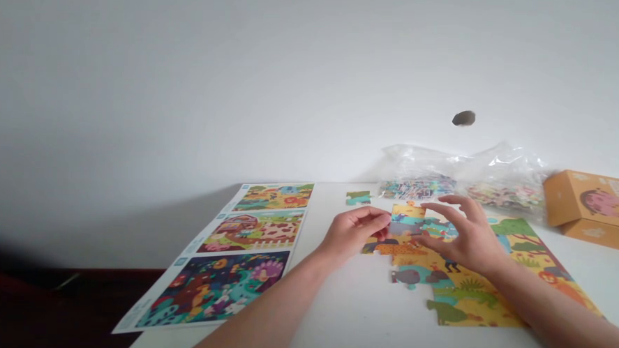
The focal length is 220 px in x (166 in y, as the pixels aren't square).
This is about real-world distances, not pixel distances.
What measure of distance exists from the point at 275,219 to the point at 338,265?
0.713 feet

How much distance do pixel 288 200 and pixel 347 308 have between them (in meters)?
0.308

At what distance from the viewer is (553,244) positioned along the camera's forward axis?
0.269 m

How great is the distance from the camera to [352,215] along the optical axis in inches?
12.27

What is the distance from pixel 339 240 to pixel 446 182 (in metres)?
0.302

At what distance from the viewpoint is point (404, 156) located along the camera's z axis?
0.444m

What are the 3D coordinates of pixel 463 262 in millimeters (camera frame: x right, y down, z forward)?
(184, 147, 222)

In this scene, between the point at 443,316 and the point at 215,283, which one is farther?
the point at 215,283

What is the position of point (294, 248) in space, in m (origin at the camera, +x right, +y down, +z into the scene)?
(-0.023, 0.164, 0.386)

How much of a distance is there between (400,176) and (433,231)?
0.600 feet

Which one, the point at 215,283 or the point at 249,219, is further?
the point at 249,219

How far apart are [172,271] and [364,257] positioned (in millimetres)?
288

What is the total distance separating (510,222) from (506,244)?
0.073 meters

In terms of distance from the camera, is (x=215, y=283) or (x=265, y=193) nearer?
(x=215, y=283)

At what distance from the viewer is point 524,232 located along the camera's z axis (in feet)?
0.926

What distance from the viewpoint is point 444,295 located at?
0.790 ft

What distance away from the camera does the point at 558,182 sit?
1.067 feet

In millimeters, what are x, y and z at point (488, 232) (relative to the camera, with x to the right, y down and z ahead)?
(221, 99, 219)

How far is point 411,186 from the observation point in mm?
437

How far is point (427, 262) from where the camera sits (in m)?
0.291

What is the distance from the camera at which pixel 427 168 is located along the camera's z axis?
0.442 metres
